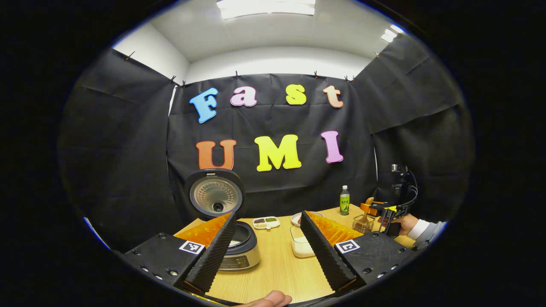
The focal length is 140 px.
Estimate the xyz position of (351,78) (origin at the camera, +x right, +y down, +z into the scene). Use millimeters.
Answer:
(932, -1034, 1153)

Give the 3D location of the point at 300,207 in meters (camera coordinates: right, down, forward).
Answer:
(0.226, 0.473, 0.999)

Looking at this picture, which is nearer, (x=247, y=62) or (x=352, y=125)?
(x=352, y=125)

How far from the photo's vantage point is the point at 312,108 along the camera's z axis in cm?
109.8

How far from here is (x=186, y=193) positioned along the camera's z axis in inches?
15.55

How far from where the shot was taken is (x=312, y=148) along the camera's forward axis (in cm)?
106.3

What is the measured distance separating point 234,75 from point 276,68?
45.1 cm

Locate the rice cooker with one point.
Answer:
(238, 250)

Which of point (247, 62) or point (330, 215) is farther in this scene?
point (247, 62)

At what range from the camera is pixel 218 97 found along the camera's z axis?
3.382 ft

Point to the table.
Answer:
(277,265)

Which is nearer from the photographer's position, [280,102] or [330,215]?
[330,215]

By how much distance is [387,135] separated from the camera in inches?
33.28

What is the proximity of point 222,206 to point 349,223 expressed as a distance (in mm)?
651

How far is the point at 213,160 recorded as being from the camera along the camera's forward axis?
0.972 meters

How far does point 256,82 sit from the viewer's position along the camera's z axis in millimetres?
1070

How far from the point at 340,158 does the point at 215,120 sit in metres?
1.100

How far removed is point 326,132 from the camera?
1.074m

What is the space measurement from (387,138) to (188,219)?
72.97 inches
